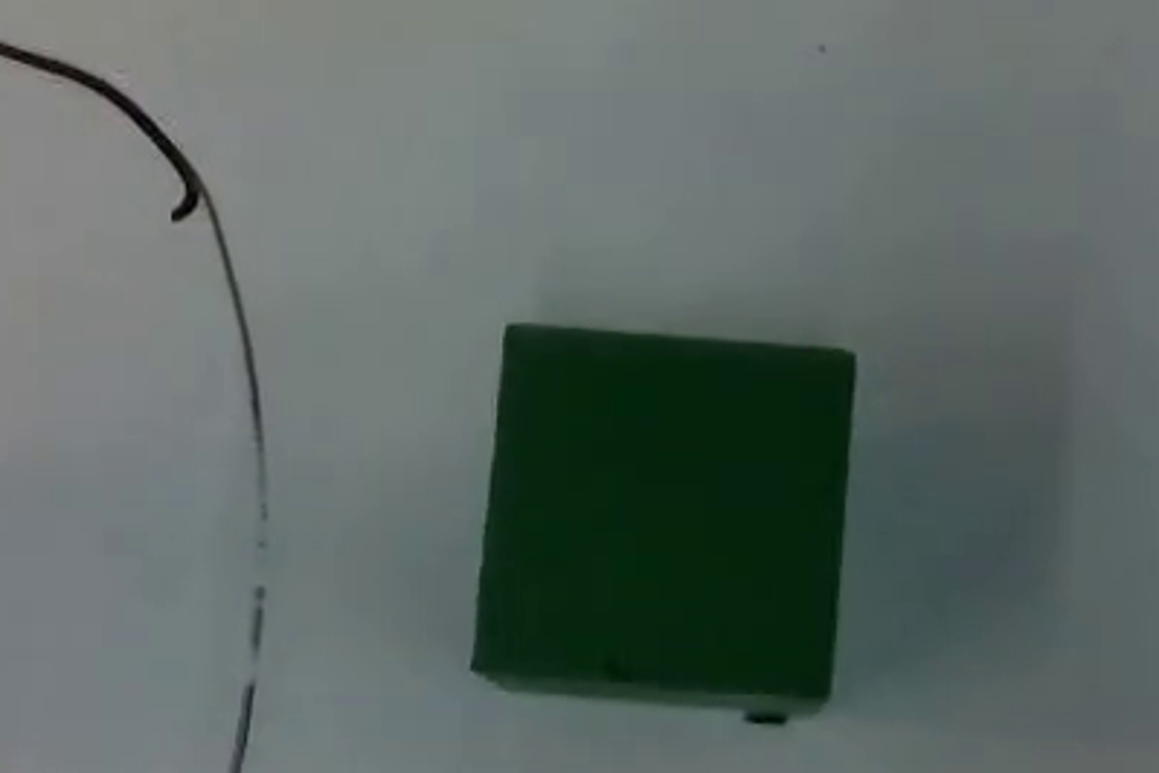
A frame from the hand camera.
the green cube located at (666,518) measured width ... 5.0 centimetres.
